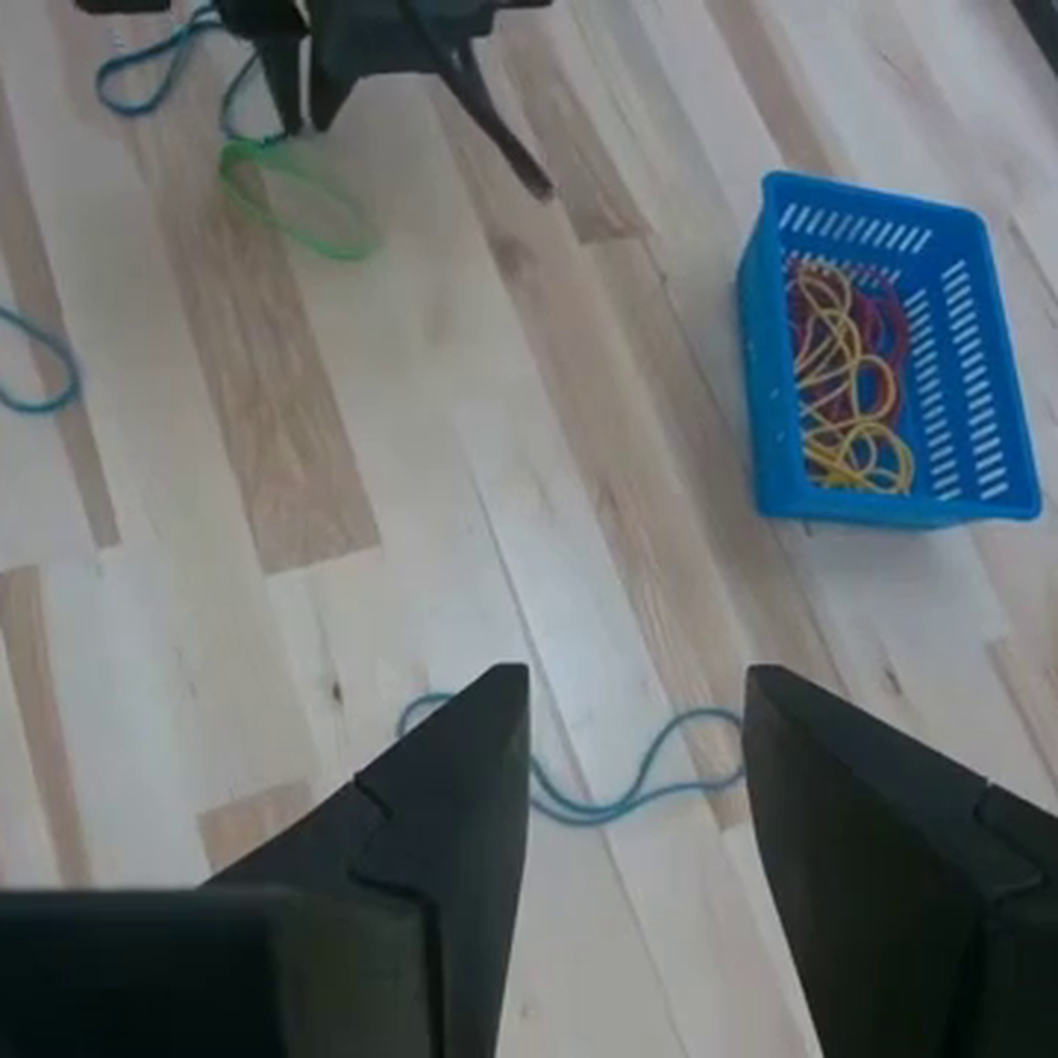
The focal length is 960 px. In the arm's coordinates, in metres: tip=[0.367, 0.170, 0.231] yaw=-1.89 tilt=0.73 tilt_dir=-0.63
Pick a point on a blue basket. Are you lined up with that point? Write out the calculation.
Blue basket: pixel (871, 233)
Going straight down, the gripper lands at: (395, 810)
Gap right in the image ≈ 0.202 m
Gap up in the image ≈ 0.259 m
Image right, in the arm's axes = (cos(yaw), sin(yaw)) = (cos(-1.89), sin(-1.89)) = (-0.314, -0.949)
Image up, in the arm's axes = (-sin(yaw), cos(yaw)) = (0.949, -0.314)
Move = gap right × image right + gap up × image up = 0.202 × (-0.314, -0.949) + 0.259 × (0.949, -0.314) = (0.182, -0.273) m
Goal = tip + move = (0.367, 0.170) + (0.182, -0.273) = (0.549, -0.103) m
Length of the move = √(0.182² + (-0.273)²) = 0.328 m
Lined up (within 0.02 m)? 0.328 ≥ 0.02, so no
